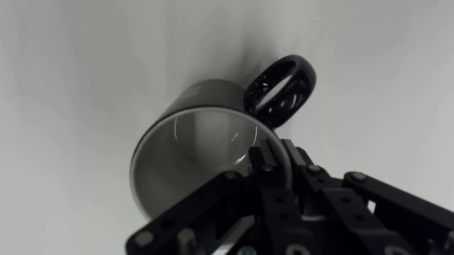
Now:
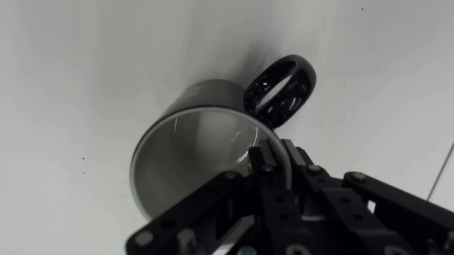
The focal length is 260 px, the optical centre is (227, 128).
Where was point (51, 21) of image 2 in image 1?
[109, 36]
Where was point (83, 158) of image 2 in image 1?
hidden
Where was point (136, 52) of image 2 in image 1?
[193, 52]
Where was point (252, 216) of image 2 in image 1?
on the gripper
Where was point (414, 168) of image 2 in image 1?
out of view
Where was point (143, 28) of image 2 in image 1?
[197, 27]
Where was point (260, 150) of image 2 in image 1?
on the gripper
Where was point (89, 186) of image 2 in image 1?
hidden
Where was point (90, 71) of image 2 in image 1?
[151, 79]
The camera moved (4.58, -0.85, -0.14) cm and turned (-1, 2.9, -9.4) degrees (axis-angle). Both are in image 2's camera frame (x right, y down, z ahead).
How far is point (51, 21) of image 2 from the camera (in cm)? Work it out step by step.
Match in image 1: (109, 36)
Lens distortion: small
With the camera's turn undone = (109, 36) rotated by (1, -2.9, 9.4) degrees = (110, 9)
Disparity in x = 110 - 51 = 59 px
Pixels from centre = 110 - 227 = -117 px
Depth = (focal length * move right - pixels from centre * move ahead) / disparity = (260 * 4.58 - (-117) * (-0.14)) / 59 = (1190.8 - 16.38) / 59 = 1174.42 / 59 = 19.9 cm
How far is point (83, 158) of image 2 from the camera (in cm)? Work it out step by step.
Match in image 1: hidden, so can't triangulate
Depth ~ 23.7 cm
